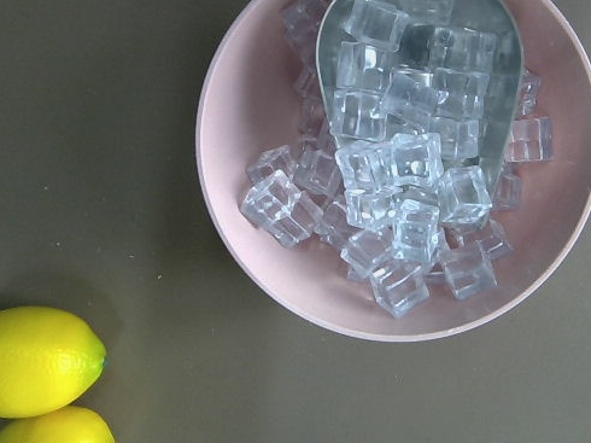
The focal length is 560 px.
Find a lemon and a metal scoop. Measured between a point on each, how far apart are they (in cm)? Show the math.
Lemon: at (35, 355), depth ≈ 33.8 cm
Metal scoop: at (480, 11), depth ≈ 26.6 cm
Difference across the image ≈ 31.8 cm
Depth difference = 33.8 - 26.6 = 7.2 cm
Total distance = √(difference across the image² + depth difference²) = √(31.8² + 7.2²) = 32.6 cm
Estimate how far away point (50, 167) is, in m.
0.382
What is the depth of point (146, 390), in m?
0.398
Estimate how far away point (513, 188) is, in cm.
32.8
